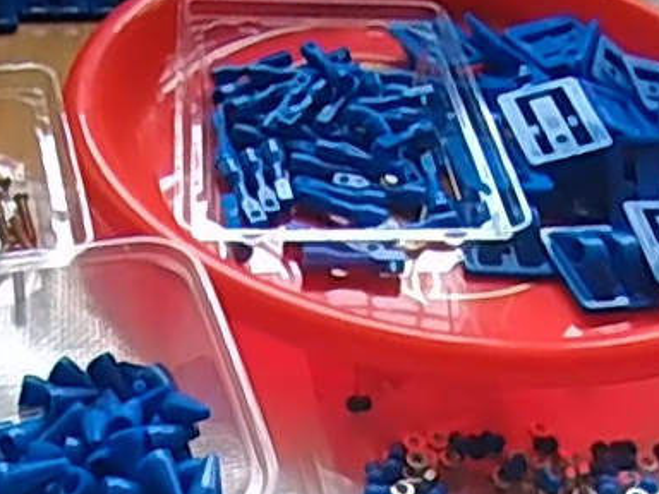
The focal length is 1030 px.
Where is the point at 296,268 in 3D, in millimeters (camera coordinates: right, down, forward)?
(-12, 8, 375)

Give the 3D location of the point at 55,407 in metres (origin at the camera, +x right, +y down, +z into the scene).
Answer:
(-0.082, 0.048, 0.308)

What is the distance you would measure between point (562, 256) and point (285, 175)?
0.112m

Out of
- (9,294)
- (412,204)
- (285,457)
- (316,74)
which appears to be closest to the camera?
(285,457)

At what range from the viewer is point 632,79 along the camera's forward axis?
0.466m

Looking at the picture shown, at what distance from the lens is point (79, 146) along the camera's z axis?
14.77 inches

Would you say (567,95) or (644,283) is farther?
(567,95)

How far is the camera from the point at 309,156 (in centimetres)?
41.8

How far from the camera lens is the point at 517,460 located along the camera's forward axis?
312 mm

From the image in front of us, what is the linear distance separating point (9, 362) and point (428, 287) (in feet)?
0.489

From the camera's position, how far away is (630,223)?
1.291 ft

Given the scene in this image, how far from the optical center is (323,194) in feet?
1.319

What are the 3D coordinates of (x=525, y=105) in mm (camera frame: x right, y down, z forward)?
(83, -60, 434)

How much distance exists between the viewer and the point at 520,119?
1.405 feet

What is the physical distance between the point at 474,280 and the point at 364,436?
3.51 inches

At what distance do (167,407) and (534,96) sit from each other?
22.2 centimetres

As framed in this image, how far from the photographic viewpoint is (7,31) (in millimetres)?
506

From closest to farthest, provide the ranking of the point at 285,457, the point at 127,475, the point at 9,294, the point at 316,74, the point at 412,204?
the point at 127,475 < the point at 285,457 < the point at 9,294 < the point at 412,204 < the point at 316,74

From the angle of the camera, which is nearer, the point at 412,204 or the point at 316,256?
the point at 316,256

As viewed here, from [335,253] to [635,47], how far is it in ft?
0.750

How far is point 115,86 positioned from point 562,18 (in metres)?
0.241

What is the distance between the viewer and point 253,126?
1.410 feet

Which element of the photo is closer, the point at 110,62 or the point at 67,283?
the point at 67,283
